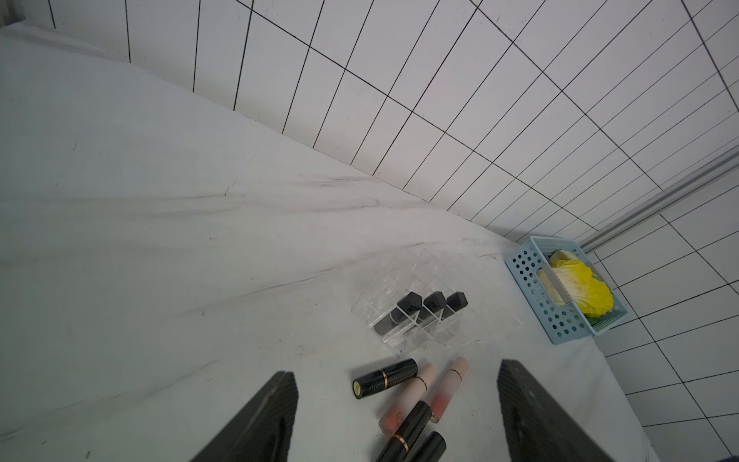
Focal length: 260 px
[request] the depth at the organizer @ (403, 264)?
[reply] 417 millimeters.
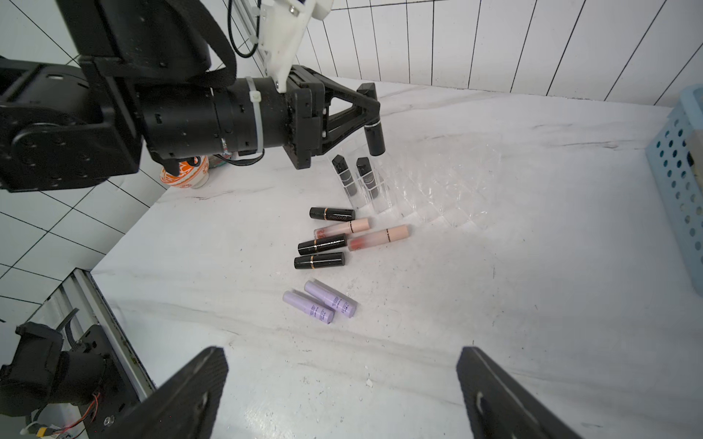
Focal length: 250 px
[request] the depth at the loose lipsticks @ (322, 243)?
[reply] 391 millimeters.
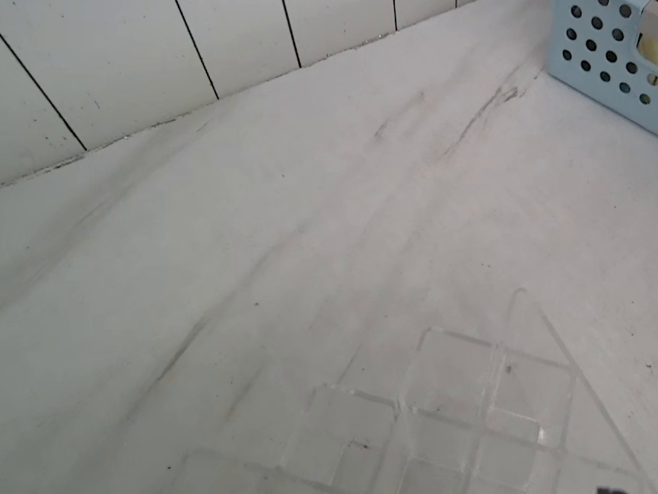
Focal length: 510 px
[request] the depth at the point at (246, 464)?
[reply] 230 millimeters.
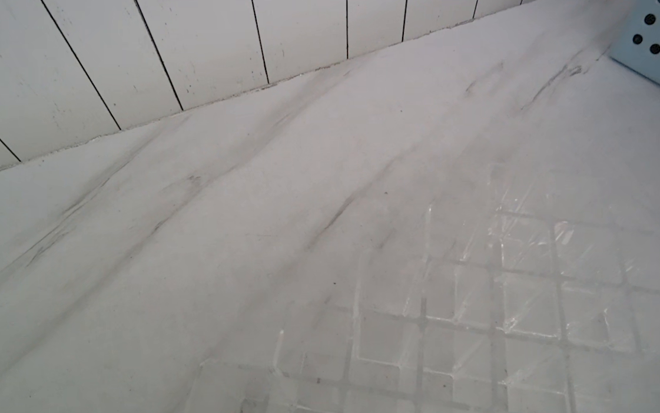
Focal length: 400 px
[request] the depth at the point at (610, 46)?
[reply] 335 millimeters.
